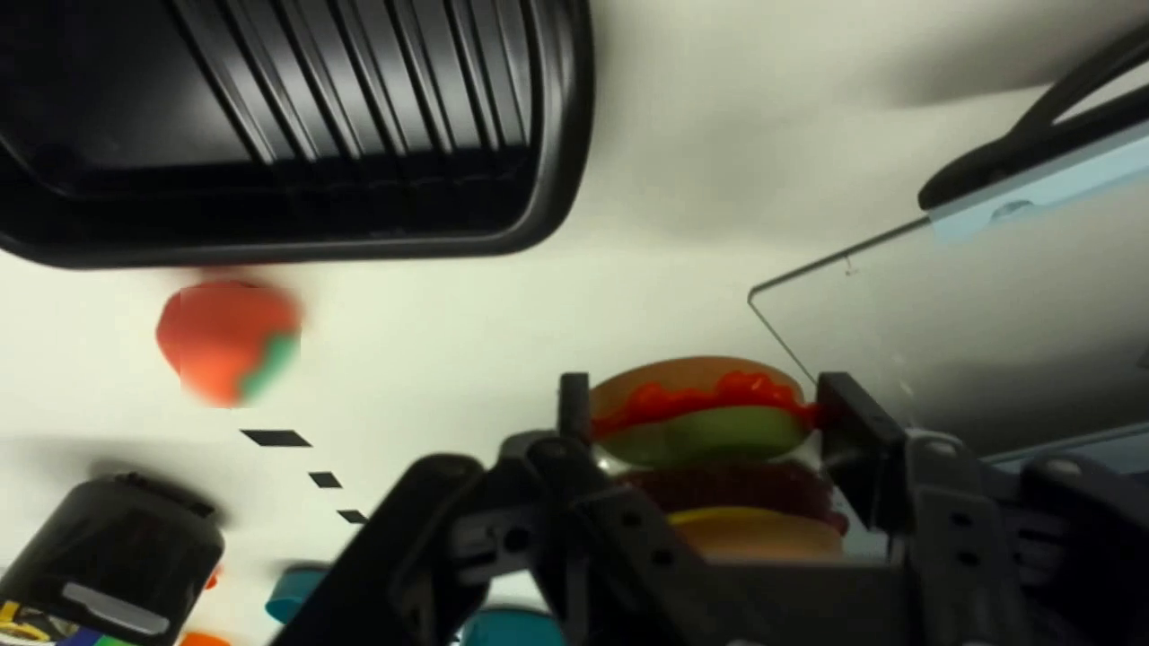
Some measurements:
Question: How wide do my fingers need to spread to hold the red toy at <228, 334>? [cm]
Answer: 5.4 cm

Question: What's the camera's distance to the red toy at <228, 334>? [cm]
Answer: 27.5 cm

